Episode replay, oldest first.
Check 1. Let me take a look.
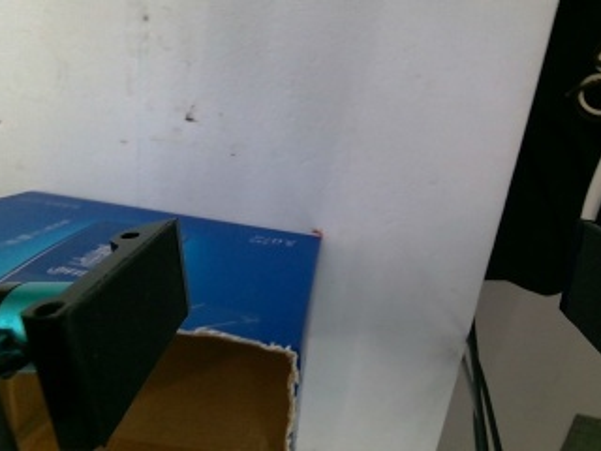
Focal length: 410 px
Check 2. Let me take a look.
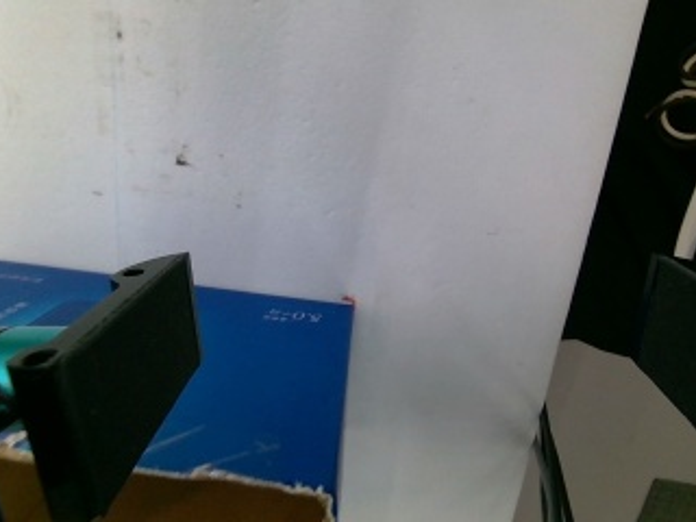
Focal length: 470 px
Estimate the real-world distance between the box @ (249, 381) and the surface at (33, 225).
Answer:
19.4 centimetres
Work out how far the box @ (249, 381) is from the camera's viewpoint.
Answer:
21.7 centimetres
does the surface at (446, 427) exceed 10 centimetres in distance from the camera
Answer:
yes
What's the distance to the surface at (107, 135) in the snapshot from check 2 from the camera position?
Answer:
28.9 centimetres
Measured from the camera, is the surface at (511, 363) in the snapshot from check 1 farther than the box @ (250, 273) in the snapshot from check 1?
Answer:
yes
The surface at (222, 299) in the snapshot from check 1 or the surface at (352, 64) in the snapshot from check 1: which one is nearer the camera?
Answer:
the surface at (222, 299) in the snapshot from check 1
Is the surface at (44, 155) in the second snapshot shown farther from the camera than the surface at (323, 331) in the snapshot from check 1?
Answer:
no
